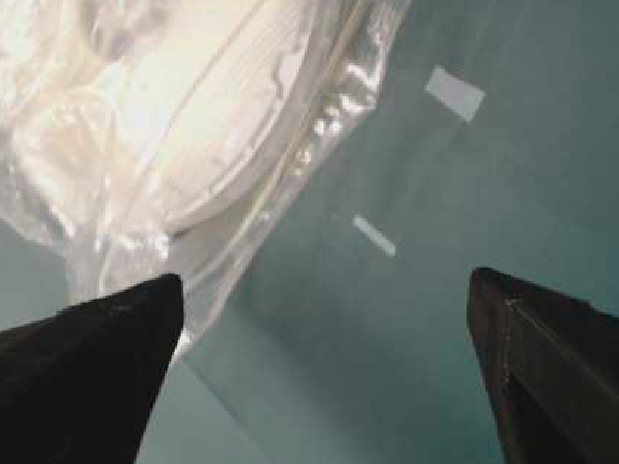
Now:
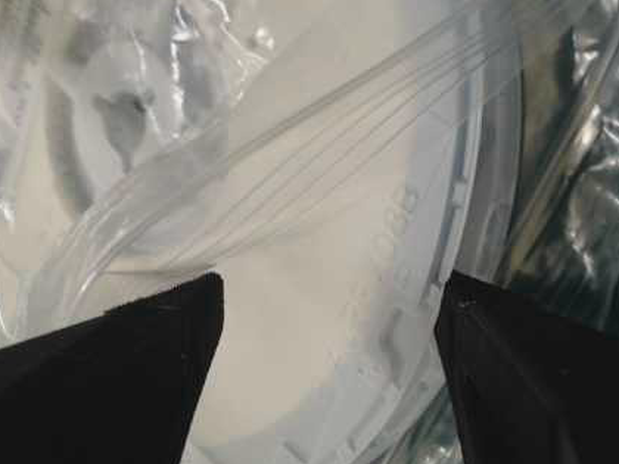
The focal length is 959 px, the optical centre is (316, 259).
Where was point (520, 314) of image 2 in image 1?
on the gripper
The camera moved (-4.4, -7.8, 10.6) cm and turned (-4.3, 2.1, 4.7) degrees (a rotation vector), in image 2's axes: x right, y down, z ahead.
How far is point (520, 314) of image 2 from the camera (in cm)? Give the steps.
Match in image 1: it moves with the camera, so can't triangulate
Estimated depth ≈ 12.0 cm
